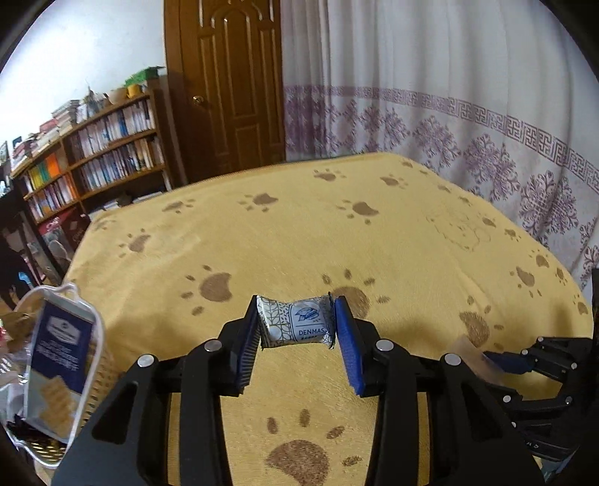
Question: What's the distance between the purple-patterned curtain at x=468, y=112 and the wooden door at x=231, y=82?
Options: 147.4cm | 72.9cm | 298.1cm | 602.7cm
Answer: 147.4cm

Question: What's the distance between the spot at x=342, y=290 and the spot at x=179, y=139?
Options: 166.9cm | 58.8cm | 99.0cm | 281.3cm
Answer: 166.9cm

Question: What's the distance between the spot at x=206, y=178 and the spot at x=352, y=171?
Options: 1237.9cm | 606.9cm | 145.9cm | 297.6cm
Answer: 145.9cm

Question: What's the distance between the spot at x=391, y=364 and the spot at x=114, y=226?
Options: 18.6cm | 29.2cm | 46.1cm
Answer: 46.1cm

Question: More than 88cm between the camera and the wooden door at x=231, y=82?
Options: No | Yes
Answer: Yes

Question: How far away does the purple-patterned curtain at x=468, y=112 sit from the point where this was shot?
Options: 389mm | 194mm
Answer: 389mm

